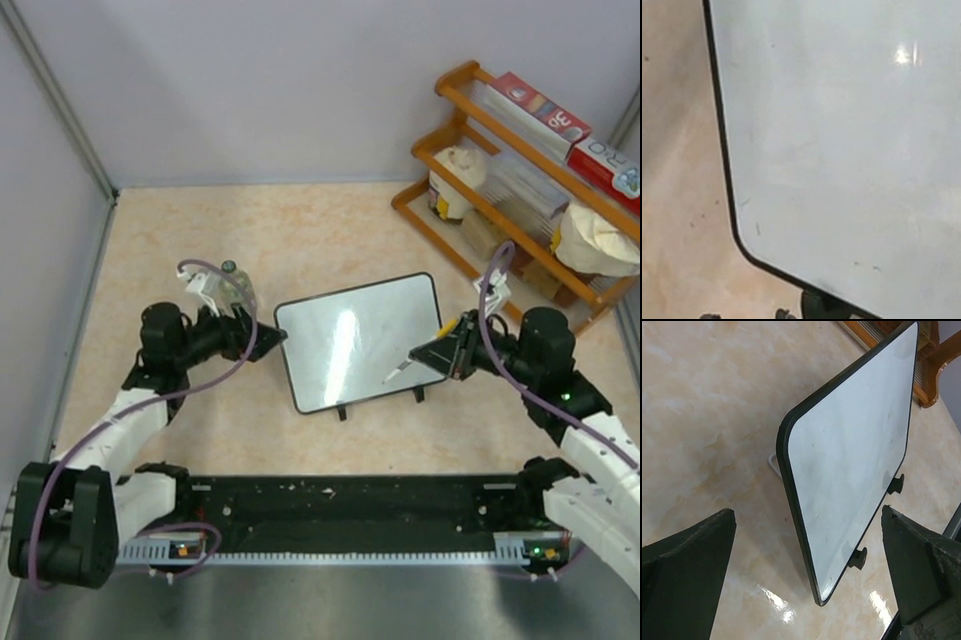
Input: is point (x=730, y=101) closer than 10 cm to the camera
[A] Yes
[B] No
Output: B
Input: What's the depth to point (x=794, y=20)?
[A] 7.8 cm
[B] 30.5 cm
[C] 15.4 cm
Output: B
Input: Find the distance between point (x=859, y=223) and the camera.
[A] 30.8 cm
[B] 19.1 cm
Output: A
